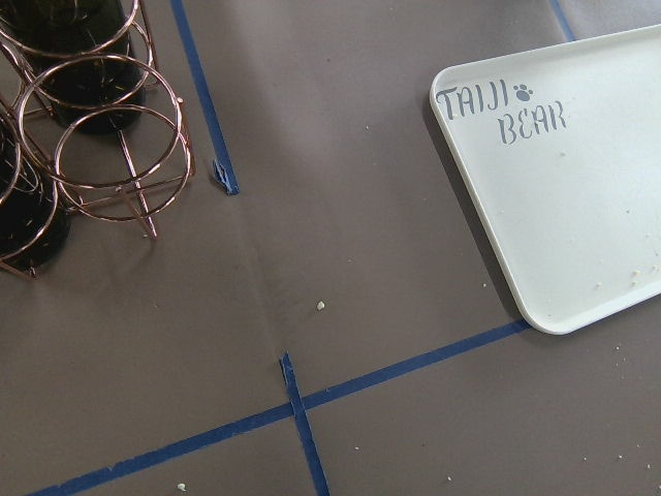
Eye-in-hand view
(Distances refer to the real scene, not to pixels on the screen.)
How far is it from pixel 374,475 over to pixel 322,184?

Approximately 23.8 centimeters.

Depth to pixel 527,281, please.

Approximately 43.2 centimeters.

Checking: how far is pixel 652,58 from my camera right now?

Approximately 53.6 centimeters.

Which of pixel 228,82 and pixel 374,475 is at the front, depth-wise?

Pixel 374,475.

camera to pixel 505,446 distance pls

Approximately 39.0 centimeters.

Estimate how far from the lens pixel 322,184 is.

Approximately 41.7 centimeters.

